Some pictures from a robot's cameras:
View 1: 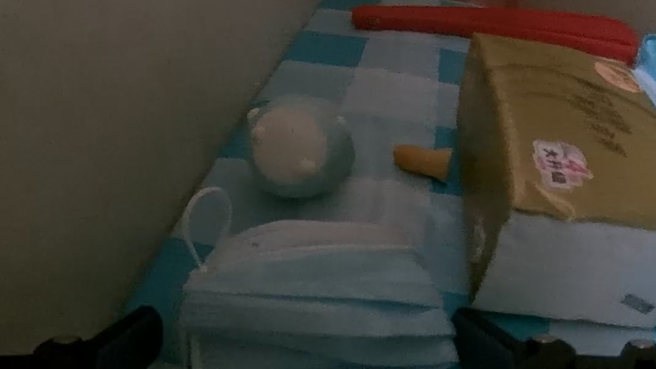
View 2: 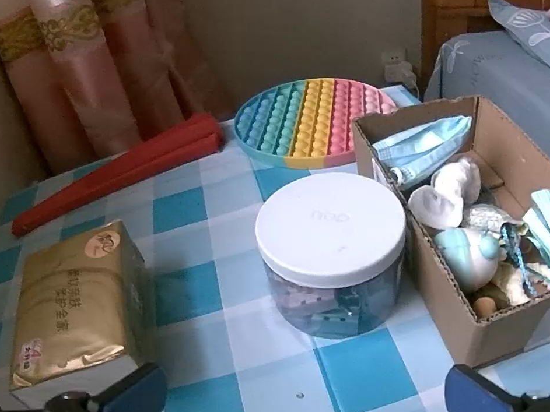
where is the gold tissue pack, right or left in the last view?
Left.
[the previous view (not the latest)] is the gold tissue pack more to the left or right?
Right.
